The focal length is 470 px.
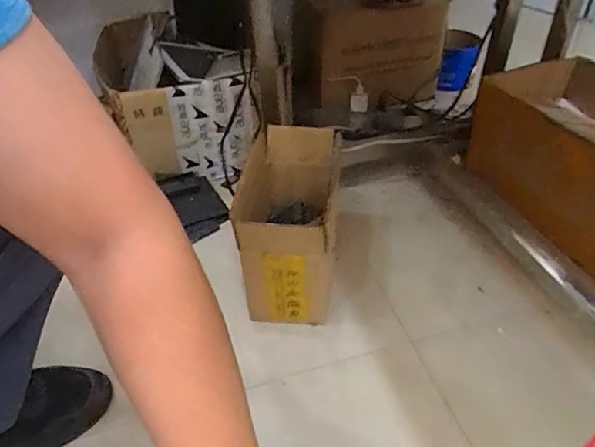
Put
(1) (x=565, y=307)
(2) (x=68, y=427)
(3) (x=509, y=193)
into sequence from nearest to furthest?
(2) (x=68, y=427), (1) (x=565, y=307), (3) (x=509, y=193)

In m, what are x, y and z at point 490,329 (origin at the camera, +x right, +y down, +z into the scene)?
(0.274, 0.150, 0.675)

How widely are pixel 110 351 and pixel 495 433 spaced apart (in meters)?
0.478

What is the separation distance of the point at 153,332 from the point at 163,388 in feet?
0.115

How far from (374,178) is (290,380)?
1.375 ft

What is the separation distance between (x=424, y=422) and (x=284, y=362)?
19.1 centimetres

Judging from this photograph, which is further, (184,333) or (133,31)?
(133,31)

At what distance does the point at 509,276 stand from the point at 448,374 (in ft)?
0.632

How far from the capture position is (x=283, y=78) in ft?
3.018

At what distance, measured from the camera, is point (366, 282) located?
760mm

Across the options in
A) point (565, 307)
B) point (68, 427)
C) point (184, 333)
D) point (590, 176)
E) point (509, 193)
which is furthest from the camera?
point (509, 193)

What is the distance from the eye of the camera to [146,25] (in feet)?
2.695

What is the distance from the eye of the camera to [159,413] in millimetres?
269

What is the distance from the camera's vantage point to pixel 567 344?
607mm

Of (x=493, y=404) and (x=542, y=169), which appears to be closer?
(x=493, y=404)

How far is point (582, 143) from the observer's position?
2.376 ft

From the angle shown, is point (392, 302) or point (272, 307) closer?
point (272, 307)

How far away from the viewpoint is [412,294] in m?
0.737

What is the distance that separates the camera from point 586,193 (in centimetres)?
71.5

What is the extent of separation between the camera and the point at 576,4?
732 millimetres

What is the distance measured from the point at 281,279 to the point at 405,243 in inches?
11.54

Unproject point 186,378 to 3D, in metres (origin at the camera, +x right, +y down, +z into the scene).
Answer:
(-0.063, 0.087, 0.265)

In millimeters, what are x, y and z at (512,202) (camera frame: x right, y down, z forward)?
(365, -36, 809)
